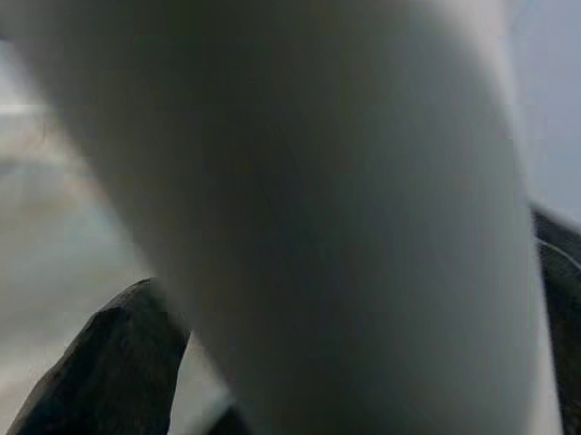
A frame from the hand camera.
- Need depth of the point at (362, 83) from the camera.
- approximately 0.078 meters
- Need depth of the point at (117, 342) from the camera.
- approximately 0.069 meters
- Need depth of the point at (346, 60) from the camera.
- approximately 0.073 meters
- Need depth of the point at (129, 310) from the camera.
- approximately 0.076 meters
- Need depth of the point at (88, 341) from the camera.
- approximately 0.067 meters
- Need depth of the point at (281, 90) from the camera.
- approximately 0.072 meters
